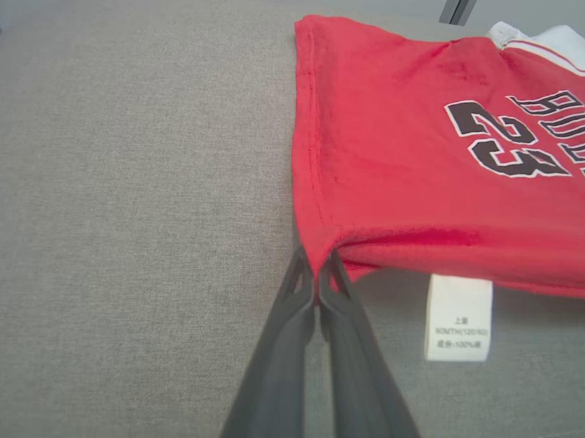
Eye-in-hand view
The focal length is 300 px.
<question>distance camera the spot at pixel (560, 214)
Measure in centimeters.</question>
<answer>19.4</answer>
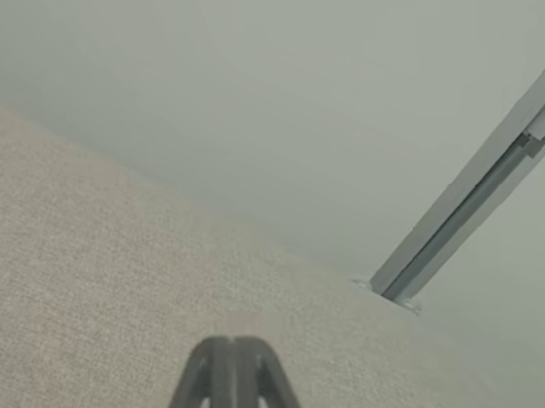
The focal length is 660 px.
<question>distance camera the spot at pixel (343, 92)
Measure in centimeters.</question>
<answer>73.0</answer>
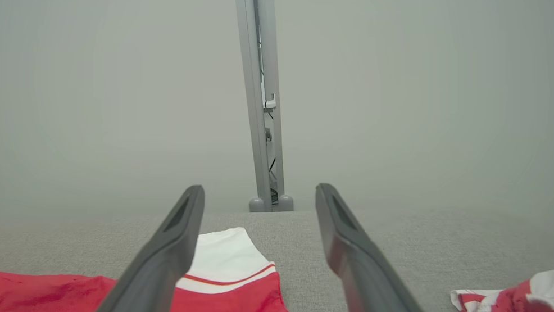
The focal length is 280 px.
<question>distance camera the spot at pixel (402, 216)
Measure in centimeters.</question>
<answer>39.3</answer>
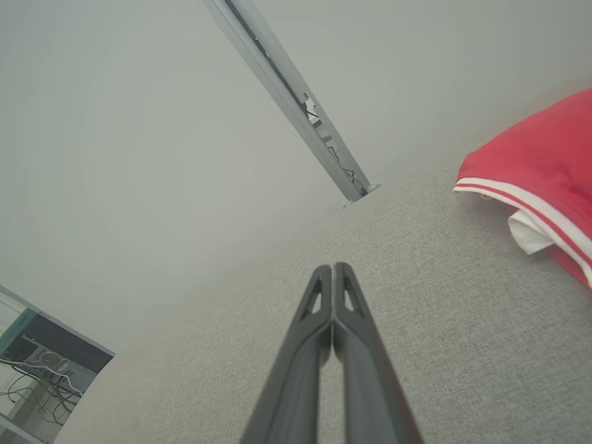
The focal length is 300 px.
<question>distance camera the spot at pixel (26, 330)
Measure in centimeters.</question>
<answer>135.4</answer>
